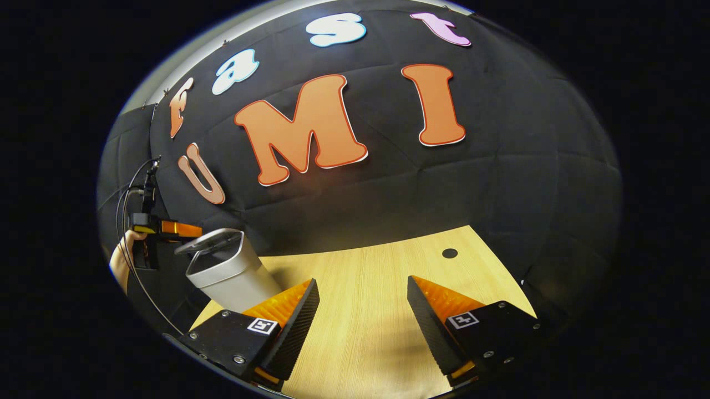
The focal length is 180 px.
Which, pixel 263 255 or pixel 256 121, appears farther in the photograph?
pixel 263 255

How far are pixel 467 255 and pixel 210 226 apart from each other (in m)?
1.047

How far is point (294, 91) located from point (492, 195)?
77.5cm

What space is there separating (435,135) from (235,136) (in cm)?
63.8

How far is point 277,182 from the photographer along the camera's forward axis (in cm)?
54.4

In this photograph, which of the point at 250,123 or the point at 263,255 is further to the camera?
the point at 263,255

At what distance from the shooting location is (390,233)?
0.641 meters

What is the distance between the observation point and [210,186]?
507mm

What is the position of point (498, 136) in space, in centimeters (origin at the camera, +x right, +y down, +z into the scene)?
(47.7, -25.7, 41.1)

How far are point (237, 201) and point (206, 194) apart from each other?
0.148 metres

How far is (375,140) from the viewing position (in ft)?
1.551

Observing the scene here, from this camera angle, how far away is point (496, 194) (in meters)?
0.524

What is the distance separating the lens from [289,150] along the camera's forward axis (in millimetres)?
489

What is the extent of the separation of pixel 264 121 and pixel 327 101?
203 millimetres

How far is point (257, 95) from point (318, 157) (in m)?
0.313

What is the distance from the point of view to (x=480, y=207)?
1.844ft

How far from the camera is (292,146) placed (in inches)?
19.00

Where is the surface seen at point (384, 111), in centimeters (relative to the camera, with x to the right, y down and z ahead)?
(7.9, -28.8, 42.7)

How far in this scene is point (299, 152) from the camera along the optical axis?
0.493m

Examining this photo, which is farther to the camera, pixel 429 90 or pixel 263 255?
pixel 263 255

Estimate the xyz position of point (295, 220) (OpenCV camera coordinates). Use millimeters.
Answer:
(-218, 66, 622)
